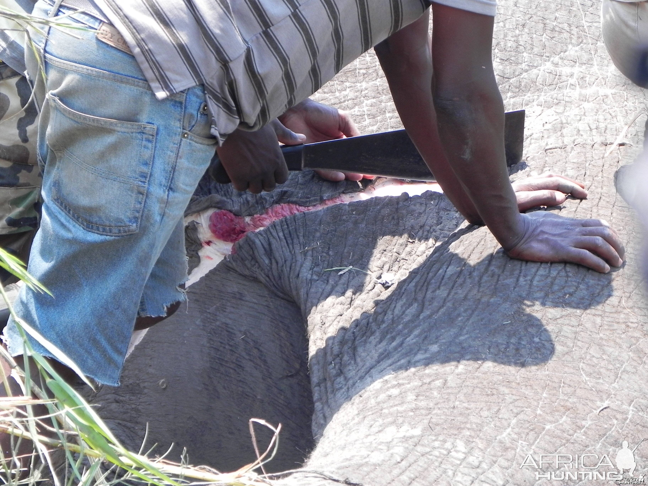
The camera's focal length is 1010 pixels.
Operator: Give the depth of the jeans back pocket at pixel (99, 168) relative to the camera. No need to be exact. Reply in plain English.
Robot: Depth: 1.2 m.
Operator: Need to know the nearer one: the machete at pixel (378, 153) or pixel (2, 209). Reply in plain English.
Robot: It looks like pixel (2, 209) is nearer.
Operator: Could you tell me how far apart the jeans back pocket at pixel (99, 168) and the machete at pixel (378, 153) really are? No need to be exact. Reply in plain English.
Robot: Looks like 0.6 m.
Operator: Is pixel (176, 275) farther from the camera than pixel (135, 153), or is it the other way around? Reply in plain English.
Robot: Pixel (176, 275) is the farther one.
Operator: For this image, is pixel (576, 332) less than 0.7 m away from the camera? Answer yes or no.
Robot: No
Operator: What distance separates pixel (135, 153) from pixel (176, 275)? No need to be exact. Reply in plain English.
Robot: Around 0.3 m, point to point.
